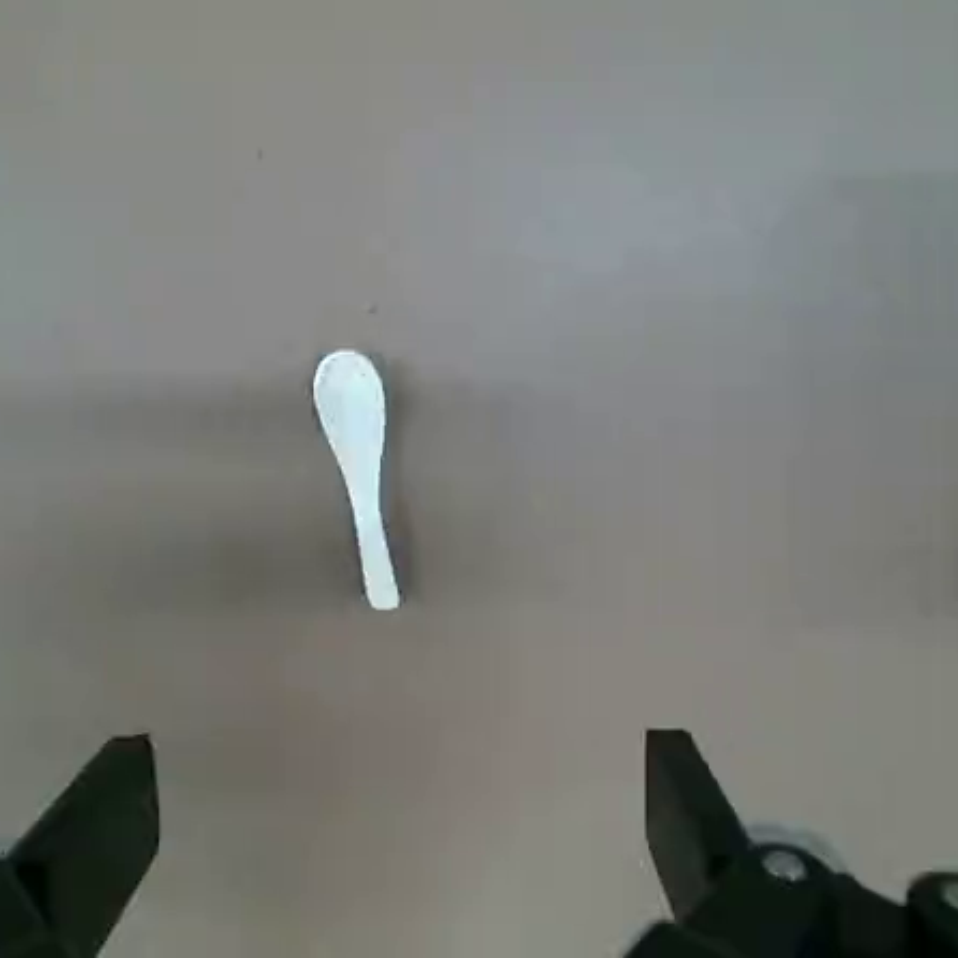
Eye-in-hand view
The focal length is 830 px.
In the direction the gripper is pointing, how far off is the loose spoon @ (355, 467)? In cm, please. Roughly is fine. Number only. 29
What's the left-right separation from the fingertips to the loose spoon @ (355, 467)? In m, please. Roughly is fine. 0.05 left
